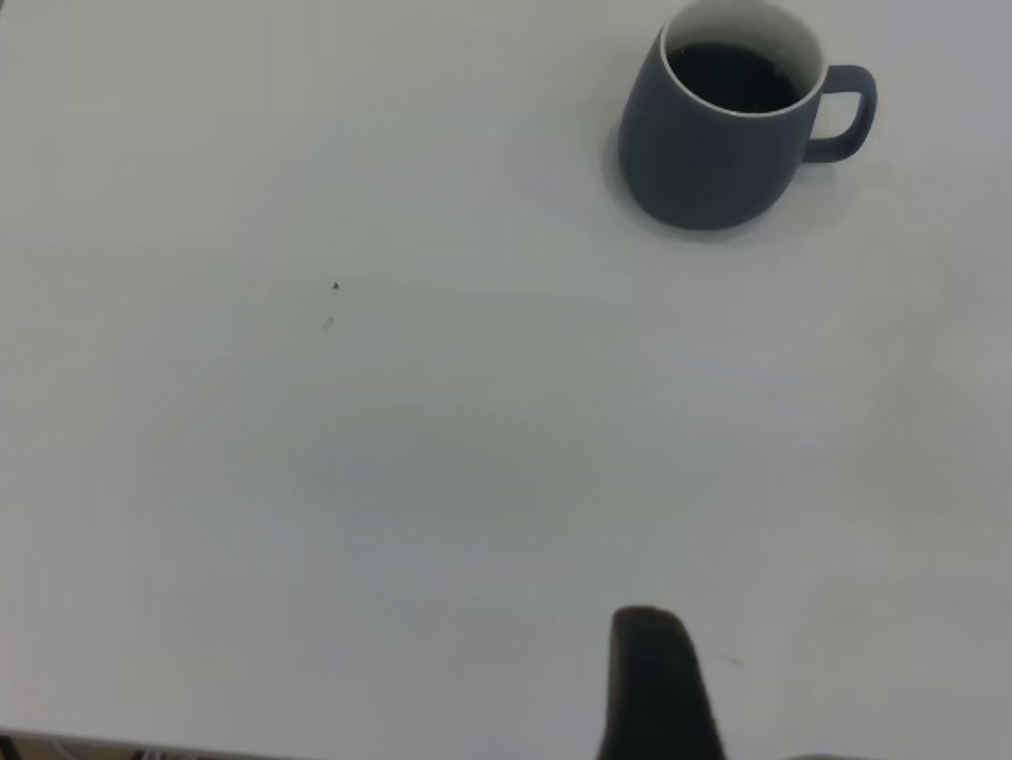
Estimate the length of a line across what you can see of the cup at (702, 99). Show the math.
True span ≈ 9.5 cm
Edges: (648, 58), (795, 171)
Span in pixels = sqrt((795 - 648)^2 + (171 - 58)^2) = 185 px
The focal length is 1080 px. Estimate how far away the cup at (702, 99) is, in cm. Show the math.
Distance = focal length * true span / span in pixels = 1080 * 9.5 / 185 = 55.5 cm
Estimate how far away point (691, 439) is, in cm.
51.1
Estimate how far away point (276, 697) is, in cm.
45.4
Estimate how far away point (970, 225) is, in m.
0.57
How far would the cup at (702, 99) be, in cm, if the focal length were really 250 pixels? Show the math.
Distance = focal length * true span / span in pixels = 250 * 9.5 / 185 = 12.8 cm
